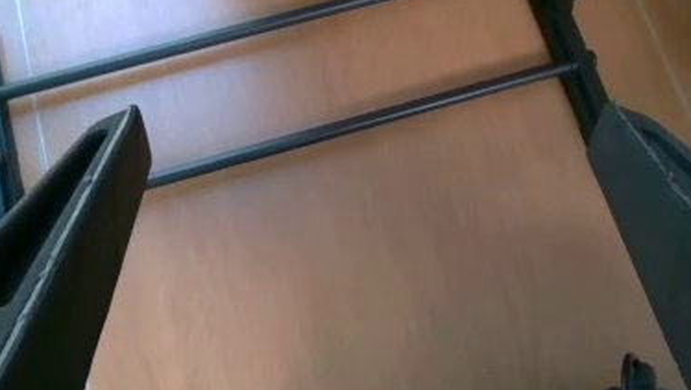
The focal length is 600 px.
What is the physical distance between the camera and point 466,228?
793 mm

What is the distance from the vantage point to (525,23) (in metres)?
0.85

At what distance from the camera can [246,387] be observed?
74.2 centimetres

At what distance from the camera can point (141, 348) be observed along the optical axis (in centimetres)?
74.2

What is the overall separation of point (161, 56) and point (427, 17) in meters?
0.37

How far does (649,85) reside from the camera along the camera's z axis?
84.3cm

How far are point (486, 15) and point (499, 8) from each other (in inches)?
0.91

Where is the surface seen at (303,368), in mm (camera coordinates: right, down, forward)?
(-52, 209, 750)

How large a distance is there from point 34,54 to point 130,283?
33.9 cm

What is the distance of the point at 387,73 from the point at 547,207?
0.911 ft

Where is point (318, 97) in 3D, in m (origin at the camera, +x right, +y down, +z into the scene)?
(-0.038, -0.133, 0.812)

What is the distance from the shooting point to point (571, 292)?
0.79m

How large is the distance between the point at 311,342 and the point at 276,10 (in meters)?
0.45

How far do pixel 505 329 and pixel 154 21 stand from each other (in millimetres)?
617

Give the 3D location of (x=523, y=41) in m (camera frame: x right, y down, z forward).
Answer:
(0.248, -0.216, 0.844)

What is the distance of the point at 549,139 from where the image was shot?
82.1 centimetres

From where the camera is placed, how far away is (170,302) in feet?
2.47

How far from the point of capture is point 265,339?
0.75 m
